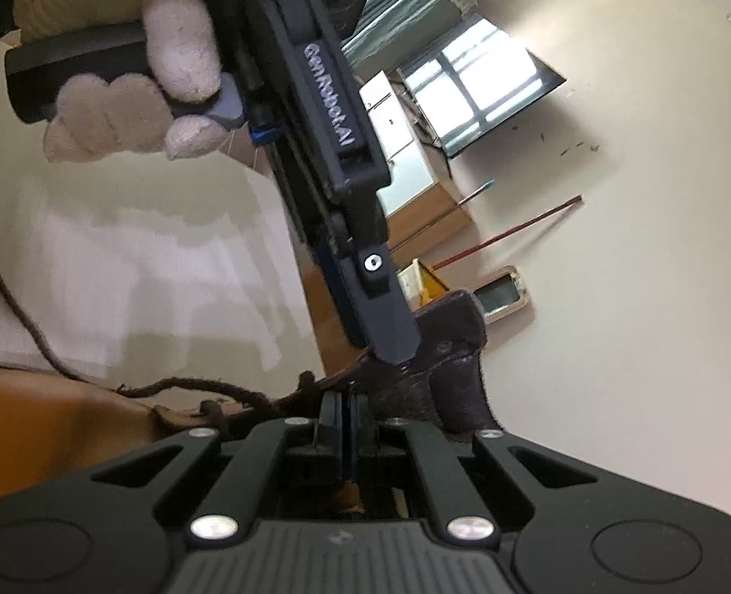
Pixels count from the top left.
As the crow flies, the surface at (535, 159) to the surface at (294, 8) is 204 centimetres.
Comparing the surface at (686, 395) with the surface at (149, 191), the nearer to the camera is the surface at (149, 191).
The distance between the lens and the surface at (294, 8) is 12 centimetres.
